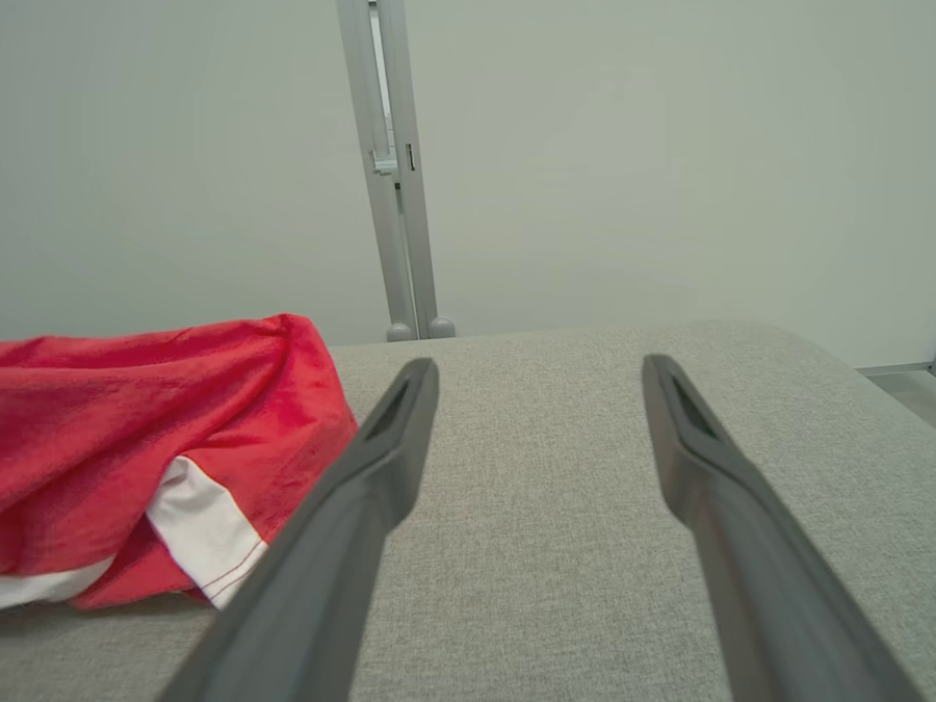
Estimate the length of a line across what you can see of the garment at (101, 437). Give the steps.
Actual span ≈ 12.6 cm
Endpoints: (97, 340), (109, 604)
Span in the image = √((109 − 97)² + (604 − 340)²) = 264 px
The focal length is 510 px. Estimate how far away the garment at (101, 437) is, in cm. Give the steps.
Depth = focal length × actual span / span in the image = 510 × 12.6 / 264 = 24.3 cm
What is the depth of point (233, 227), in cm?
70.9
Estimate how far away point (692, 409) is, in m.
0.091
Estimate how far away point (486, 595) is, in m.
0.240
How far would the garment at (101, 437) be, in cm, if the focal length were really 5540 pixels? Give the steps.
Depth = focal length × actual span / span in the image = 5540 × 12.6 / 264 = 264.4 cm
